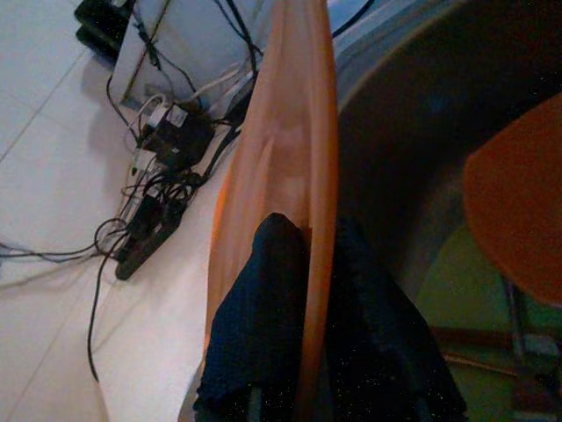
Query: whether pixel (125, 175) is farther from the viewer than pixel (358, 343)
Reply YES or NO.
Result: YES
Query: Tell me the distance from the viewpoint to pixel (286, 285).
Result: 6.6 cm
Query: hey which is further back, pixel (354, 21) or pixel (349, 270)
Result: pixel (354, 21)
Query: Looking at this photo, what's the depth of pixel (6, 149)?
Result: 76.7 cm
